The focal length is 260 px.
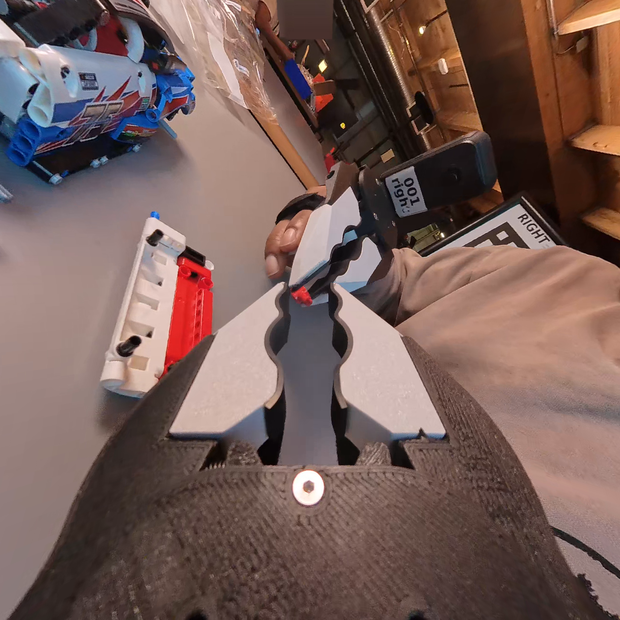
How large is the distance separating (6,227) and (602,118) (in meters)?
5.055

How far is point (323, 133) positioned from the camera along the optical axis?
4.634m

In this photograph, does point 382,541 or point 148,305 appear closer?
point 382,541

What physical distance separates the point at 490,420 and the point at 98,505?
0.091 meters

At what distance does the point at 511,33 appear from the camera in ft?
9.098

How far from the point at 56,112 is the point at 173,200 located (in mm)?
90

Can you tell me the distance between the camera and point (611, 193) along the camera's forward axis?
340.3cm

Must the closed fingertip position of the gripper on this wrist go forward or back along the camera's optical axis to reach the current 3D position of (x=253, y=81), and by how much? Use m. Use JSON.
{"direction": "forward", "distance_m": 0.336}

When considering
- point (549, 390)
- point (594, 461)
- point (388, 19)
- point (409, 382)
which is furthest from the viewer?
point (388, 19)

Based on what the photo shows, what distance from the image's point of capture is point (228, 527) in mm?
45

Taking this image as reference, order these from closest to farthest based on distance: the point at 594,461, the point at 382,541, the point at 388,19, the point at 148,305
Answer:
1. the point at 382,541
2. the point at 148,305
3. the point at 594,461
4. the point at 388,19

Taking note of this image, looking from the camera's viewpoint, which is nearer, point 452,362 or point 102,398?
point 102,398

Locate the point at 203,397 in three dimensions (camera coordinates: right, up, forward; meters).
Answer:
(-0.030, -0.024, 0.072)

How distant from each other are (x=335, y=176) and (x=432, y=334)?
21.5 cm

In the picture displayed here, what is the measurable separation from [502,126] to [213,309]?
16.077 ft

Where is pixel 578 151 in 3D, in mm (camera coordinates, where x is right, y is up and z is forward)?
(3376, 1985, 3266)

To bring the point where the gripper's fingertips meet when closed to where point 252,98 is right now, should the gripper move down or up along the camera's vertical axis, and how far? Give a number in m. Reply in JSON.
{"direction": "up", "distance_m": 0.375}

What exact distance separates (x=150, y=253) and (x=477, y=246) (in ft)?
2.612

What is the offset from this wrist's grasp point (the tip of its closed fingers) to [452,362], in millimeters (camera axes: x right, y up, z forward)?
(145, -68, 113)

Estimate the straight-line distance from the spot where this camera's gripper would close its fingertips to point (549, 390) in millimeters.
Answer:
214

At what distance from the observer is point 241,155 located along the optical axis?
377 mm

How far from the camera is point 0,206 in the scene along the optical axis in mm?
104

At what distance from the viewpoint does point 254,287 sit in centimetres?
23.2

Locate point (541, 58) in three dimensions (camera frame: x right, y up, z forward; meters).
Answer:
(2.469, 2.682, 2.772)

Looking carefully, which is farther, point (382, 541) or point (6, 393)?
point (6, 393)

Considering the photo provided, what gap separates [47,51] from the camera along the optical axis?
0.100m

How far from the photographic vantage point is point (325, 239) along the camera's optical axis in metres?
0.159
